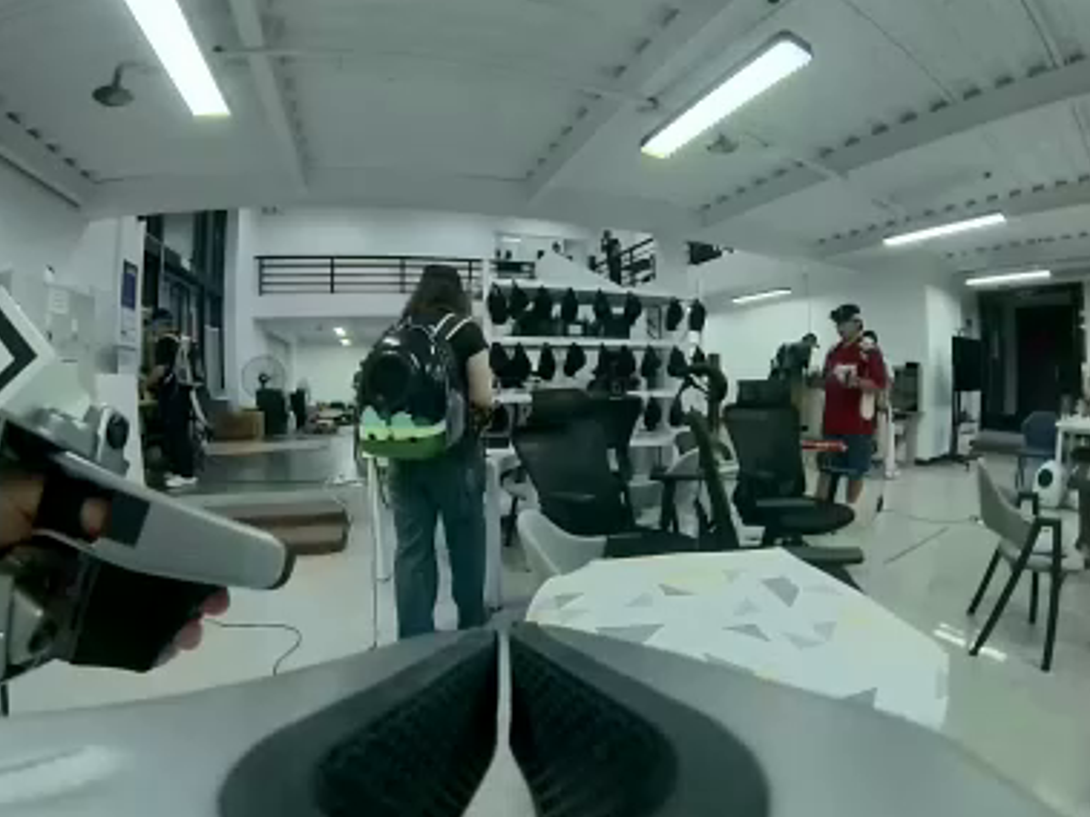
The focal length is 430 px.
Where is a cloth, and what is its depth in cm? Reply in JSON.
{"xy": [441, 490], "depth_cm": 168.5}
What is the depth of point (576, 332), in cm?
327.2
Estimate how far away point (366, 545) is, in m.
2.867
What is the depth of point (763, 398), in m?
2.345
